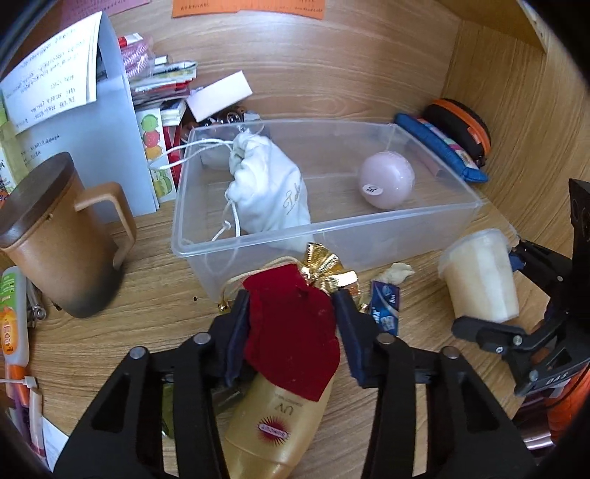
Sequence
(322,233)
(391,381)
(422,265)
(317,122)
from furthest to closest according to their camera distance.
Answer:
1. (317,122)
2. (422,265)
3. (322,233)
4. (391,381)

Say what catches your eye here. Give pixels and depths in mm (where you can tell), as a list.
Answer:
- red velvet pouch (295,332): 108 mm
- clear plastic bin (369,228)
- black-orange case (461,125): 288 mm
- gold UV lotion bottle (280,424): 90 mm
- brown lidded mug (63,240)
- blue pouch (443,151): 299 mm

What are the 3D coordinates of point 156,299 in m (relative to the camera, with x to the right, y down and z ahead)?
(-0.112, 0.049, 0.154)

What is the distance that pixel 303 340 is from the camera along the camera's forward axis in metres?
0.106

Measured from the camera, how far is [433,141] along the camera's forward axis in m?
0.314

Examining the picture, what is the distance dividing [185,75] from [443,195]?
28.9 cm

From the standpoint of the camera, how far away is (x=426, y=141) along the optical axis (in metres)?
0.326

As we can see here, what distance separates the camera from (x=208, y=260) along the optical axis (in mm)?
114

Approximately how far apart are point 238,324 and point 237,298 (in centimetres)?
1.8

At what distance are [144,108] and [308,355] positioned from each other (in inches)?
9.42

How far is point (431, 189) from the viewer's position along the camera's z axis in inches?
8.77

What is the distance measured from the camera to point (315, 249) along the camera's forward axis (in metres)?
0.127

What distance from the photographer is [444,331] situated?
158 millimetres

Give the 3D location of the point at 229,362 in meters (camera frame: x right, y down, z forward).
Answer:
(-0.023, 0.043, 0.068)

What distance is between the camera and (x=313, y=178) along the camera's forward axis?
0.275m

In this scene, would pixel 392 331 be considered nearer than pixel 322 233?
No

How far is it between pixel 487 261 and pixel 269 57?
1.118ft

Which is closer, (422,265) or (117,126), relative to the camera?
(117,126)
